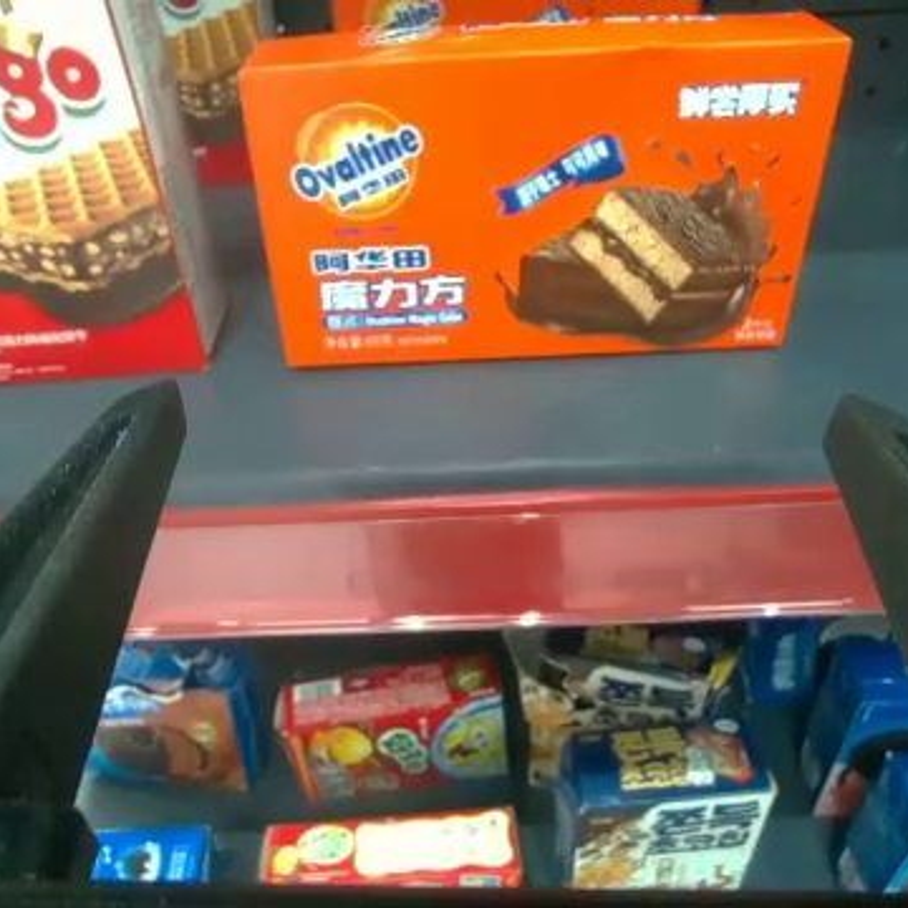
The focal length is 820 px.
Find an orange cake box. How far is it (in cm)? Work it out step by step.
Pixel: (535, 180)
Endpoints: (260, 201), (820, 177)
Apparent size = sqrt((820 - 260)^2 + (201 - 177)^2) = 561 px
Actual size ≈ 17.2 cm
Depth = focal length * actual size / apparent size = 820 * 17.2 / 561 = 25.1 cm
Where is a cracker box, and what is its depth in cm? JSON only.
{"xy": [3, 155], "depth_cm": 24.0}
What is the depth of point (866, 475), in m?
0.113
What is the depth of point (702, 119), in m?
0.239
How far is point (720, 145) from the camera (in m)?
0.243
